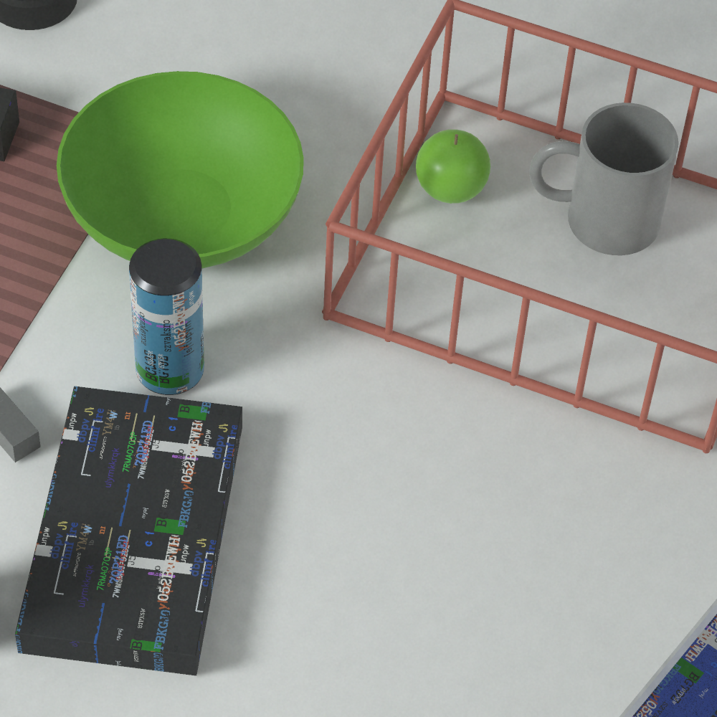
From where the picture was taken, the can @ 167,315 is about one hundred seventy-four centimetres away.
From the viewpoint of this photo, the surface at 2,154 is one hundred ninety-five centimetres away.
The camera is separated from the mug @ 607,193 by one hundred eighty-six centimetres.
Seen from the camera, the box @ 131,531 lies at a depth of one hundred seventy-two centimetres.
